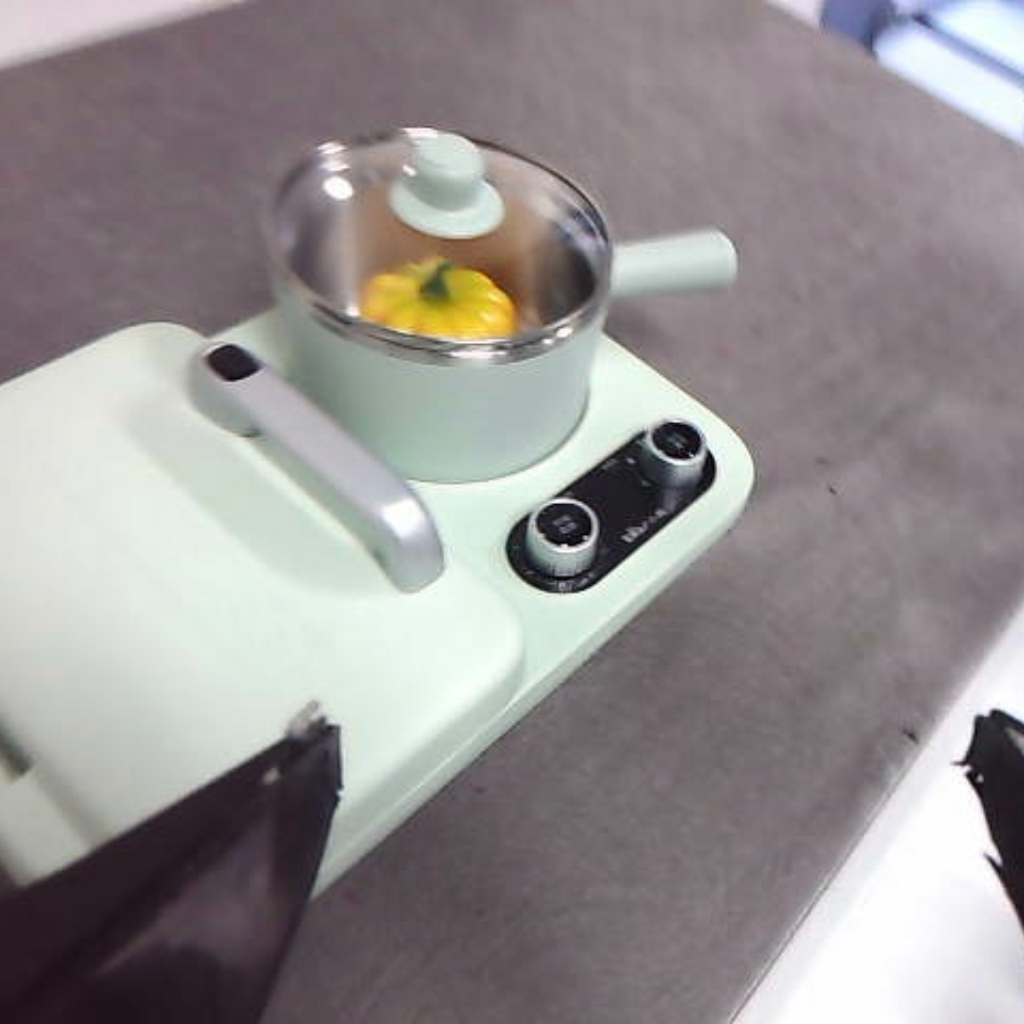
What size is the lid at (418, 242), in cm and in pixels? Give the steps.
Physical size ≈ 15.4 cm
Opposite edges: (268, 205), (606, 289)
Size in the image = sqrt((606 - 268)^2 + (289 - 205)^2) = 348 px
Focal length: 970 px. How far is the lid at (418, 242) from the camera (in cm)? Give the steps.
Distance from the camera = focal length * physical size / size in the image = 970 * 15.4 / 348 = 42.9 cm
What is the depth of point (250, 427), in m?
0.414
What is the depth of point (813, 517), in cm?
58.1
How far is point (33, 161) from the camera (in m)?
0.641
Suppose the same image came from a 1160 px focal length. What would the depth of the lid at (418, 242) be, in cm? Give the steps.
Distance from the camera = focal length * physical size / size in the image = 1160 * 15.4 / 348 = 51.3 cm
